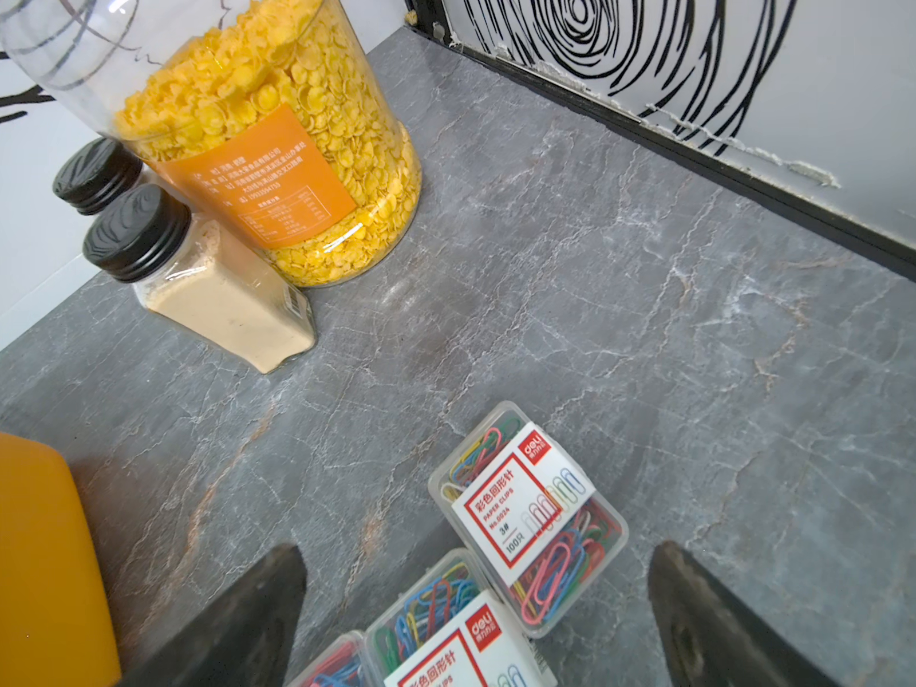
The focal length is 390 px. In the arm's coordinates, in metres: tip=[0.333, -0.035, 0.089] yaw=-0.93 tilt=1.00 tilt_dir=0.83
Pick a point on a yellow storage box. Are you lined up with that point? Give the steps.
Yellow storage box: at (24, 611)
Spot straight below the gripper: (520, 566)
Offset right in the image ~ -0.208 m
Offset up in the image ~ -0.017 m
Image right, in the arm's axes = (cos(yaw), sin(yaw)) = (cos(-0.93), sin(-0.93)) = (0.598, -0.802)
Image up, in the arm's axes = (-sin(yaw), cos(yaw)) = (0.802, 0.598)
Move = offset right * image right + offset up * image up = -0.208 * (0.598, -0.802) + (-0.017) * (0.802, 0.598) = (-0.138, 0.157) m
Goal = tip + move = (0.333, -0.035) + (-0.138, 0.157) = (0.195, 0.122) m
Distance to move = sqrt((-0.138)**2 + 0.157**2) = 0.209 m
Lined up (within 0.02 m)? 0.209 >= 0.02, so no
